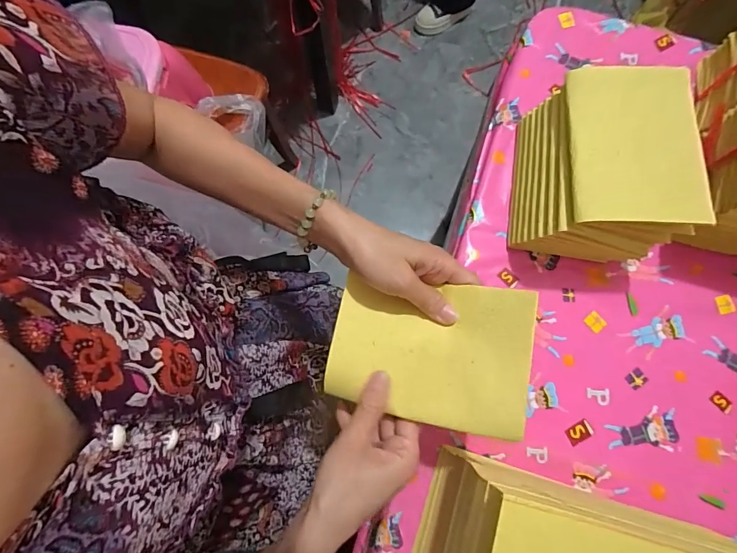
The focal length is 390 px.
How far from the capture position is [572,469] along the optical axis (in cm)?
41.0

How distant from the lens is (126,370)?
0.211m

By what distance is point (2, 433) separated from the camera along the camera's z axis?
0.150m

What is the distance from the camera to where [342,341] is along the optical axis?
331mm

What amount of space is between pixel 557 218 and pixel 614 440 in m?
0.250

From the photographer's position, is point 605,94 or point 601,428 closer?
point 605,94

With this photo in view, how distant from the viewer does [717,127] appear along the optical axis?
41.2 centimetres

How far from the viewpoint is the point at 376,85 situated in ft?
4.380

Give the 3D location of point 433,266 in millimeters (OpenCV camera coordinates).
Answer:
(53, -8, 315)

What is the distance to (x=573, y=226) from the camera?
36.0 cm

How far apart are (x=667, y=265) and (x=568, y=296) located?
4.68 inches

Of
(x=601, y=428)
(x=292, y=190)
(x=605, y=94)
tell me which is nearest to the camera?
(x=292, y=190)

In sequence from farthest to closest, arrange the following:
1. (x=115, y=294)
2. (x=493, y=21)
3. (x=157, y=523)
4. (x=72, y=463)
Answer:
(x=493, y=21) → (x=157, y=523) → (x=115, y=294) → (x=72, y=463)

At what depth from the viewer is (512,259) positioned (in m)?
0.455

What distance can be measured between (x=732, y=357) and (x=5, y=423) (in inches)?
24.17

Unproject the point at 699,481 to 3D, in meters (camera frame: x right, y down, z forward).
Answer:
(0.348, 0.215, 0.409)

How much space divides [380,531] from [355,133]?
1.175 metres

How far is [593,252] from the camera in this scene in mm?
423

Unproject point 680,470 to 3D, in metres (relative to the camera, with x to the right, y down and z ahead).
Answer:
(0.329, 0.205, 0.410)

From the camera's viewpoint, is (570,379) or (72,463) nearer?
(72,463)

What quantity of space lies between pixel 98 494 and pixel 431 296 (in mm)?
243

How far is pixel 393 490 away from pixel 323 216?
217mm

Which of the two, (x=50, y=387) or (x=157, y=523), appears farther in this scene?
(x=157, y=523)
